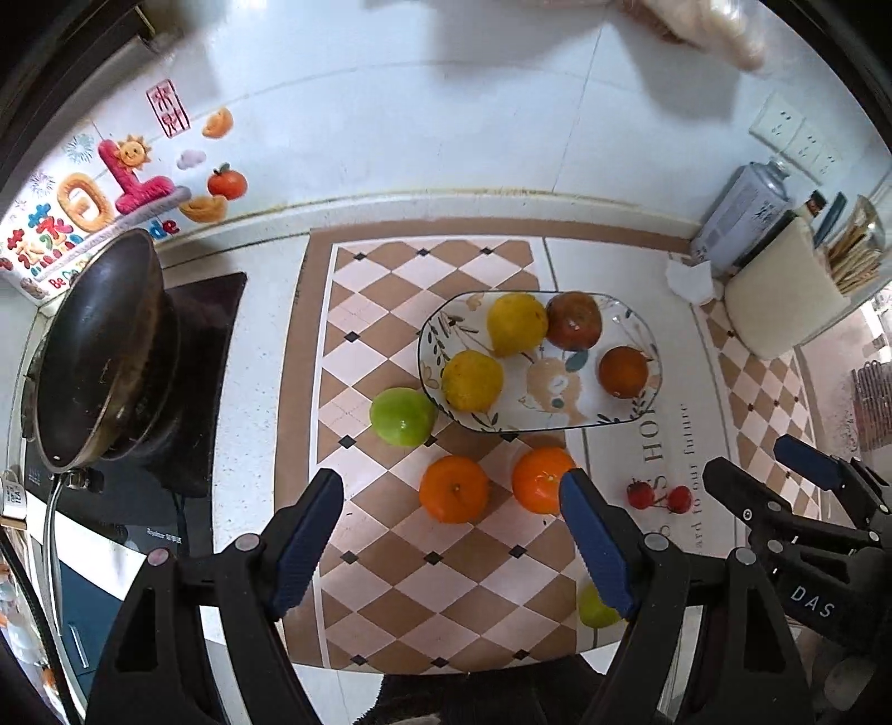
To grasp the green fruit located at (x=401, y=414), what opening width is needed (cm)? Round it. 6cm.
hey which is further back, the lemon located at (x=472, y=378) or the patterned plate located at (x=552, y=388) The patterned plate.
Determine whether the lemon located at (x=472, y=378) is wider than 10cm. No.
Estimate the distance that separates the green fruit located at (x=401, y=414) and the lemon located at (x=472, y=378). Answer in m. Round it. 0.07m.
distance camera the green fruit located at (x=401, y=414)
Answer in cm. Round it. 30cm.
